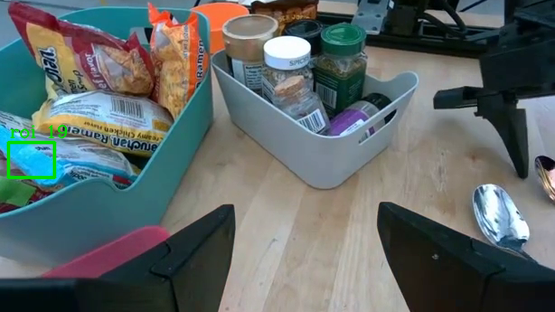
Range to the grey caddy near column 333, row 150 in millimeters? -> 246 millimeters.
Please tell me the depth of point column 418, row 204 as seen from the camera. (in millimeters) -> 279 millimeters.
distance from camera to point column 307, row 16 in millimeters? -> 326 millimeters.
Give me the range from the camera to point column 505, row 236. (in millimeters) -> 238 millimeters.
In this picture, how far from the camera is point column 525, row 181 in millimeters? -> 290 millimeters.
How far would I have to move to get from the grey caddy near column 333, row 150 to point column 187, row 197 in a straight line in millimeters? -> 156 millimeters.
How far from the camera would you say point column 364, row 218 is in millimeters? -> 272 millimeters.
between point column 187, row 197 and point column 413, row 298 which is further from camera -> Point column 187, row 197.
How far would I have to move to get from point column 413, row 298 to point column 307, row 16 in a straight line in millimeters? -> 312 millimeters.
